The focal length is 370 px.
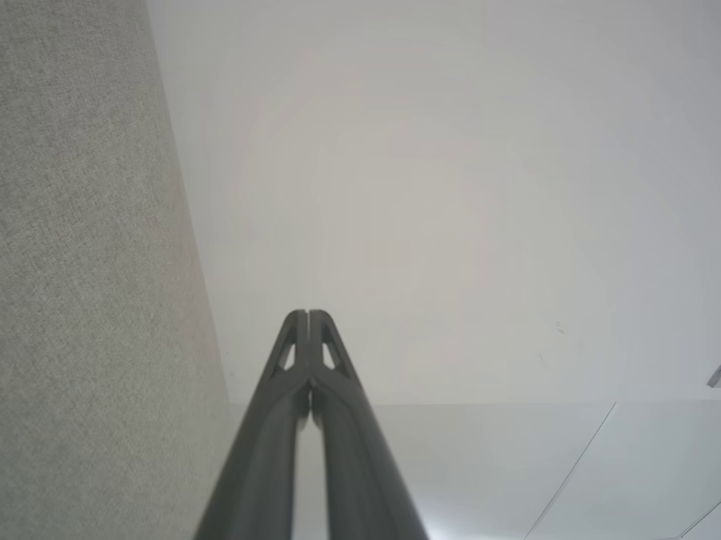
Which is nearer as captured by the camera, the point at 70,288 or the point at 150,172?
the point at 70,288

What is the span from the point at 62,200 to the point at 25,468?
130 millimetres

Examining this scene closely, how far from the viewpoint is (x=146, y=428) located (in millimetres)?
259

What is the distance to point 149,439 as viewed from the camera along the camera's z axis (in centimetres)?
26.4

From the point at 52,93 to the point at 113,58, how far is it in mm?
82

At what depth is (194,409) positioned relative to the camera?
0.368 metres

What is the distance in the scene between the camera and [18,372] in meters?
0.144

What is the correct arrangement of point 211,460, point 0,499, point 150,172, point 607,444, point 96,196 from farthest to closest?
point 607,444 > point 211,460 > point 150,172 > point 96,196 > point 0,499

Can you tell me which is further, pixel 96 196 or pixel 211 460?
pixel 211 460

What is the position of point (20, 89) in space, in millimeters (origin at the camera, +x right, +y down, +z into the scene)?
(-151, -81, 139)

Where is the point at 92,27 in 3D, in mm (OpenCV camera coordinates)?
(-160, -147, 194)

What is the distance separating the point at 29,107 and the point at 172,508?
1.087 ft

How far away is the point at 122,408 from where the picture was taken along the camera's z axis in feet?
0.744

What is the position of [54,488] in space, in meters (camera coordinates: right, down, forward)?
(-0.154, 0.112, 0.166)

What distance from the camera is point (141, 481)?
0.252 metres

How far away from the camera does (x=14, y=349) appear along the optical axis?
0.142 meters

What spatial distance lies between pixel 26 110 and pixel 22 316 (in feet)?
0.310

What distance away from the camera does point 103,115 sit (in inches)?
8.10

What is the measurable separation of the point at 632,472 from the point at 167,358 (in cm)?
75.4

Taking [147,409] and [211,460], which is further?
[211,460]

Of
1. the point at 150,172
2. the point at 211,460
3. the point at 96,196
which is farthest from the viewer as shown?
the point at 211,460

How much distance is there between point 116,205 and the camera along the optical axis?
0.219 metres

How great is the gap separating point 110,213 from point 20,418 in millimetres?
123
